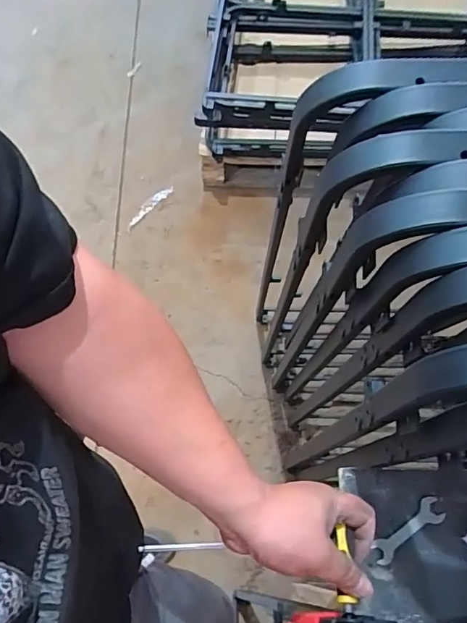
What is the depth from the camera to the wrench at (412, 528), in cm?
54.7
